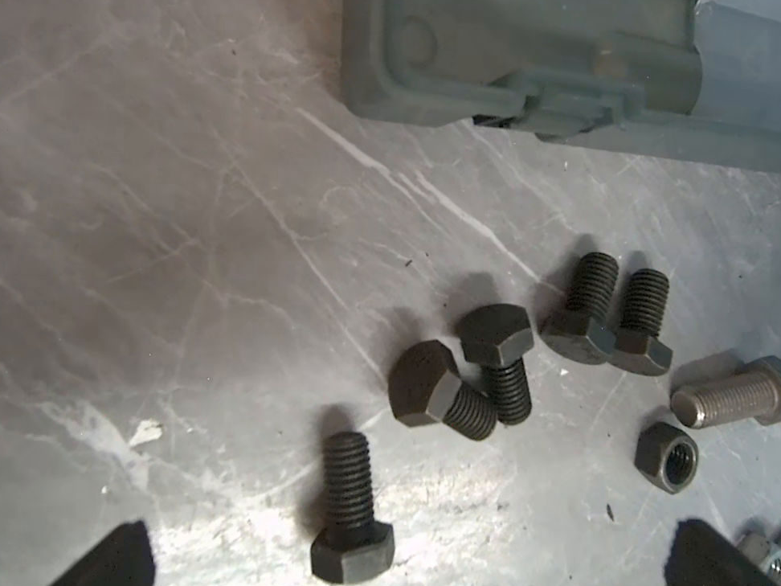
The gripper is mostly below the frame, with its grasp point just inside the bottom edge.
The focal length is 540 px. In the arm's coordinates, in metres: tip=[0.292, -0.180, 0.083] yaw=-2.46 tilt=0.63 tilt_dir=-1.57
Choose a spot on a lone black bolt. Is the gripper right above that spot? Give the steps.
Lone black bolt: pixel (353, 524)
Where the gripper would land: (306, 433)
Error right in the picture ≈ 0.010 m
Error up in the picture ≈ -0.021 m
Picture right, in the arm's axes = (cos(yaw), sin(yaw)) = (cos(-2.46), sin(-2.46)) = (-0.777, -0.630)
Picture up, in the arm's axes = (-sin(yaw), cos(yaw)) = (0.630, -0.777)
Move = error right · picture right + error up · picture up = 0.010 · (-0.777, -0.630) + (-0.021) · (0.630, -0.777) = (-0.021, 0.010) m
Goal = tip + move = (0.292, -0.180) + (-0.021, 0.010) = (0.271, -0.170) m
Distance to move = √((-0.021)² + 0.010²) = 0.023 m
Lined up (within 0.02 m)? 0.023 ≥ 0.02, so no
